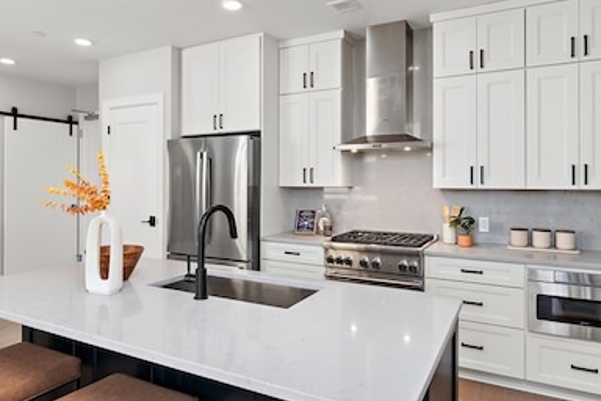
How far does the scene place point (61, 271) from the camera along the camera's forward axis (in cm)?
241

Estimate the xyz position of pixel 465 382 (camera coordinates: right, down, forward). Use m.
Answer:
(1.13, 1.25, 3.25)

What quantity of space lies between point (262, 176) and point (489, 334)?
2.09 meters

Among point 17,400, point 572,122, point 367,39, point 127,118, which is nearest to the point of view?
point 17,400

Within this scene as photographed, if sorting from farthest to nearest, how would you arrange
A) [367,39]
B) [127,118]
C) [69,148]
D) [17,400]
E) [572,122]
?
[69,148], [127,118], [367,39], [572,122], [17,400]

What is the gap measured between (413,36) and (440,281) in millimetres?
2016

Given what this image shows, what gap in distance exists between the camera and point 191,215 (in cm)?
412

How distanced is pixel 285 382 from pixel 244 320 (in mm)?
515

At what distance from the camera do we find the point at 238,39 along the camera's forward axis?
3.98 meters

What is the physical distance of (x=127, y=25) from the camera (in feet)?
12.0

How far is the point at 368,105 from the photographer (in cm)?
372

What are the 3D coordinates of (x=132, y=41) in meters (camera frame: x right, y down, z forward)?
(-1.56, -1.47, 4.09)

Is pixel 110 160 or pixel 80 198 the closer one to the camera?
pixel 80 198

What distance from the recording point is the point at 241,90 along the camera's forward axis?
3.99m

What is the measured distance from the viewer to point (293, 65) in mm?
4048

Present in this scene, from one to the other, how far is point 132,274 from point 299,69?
243cm

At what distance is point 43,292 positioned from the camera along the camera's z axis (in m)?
1.99

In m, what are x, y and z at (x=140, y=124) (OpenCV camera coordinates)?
(-1.59, -0.76, 4.42)

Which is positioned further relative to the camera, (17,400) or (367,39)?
(367,39)

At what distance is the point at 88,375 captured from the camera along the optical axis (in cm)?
211

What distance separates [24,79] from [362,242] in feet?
15.6

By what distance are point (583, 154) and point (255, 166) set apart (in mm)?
2411
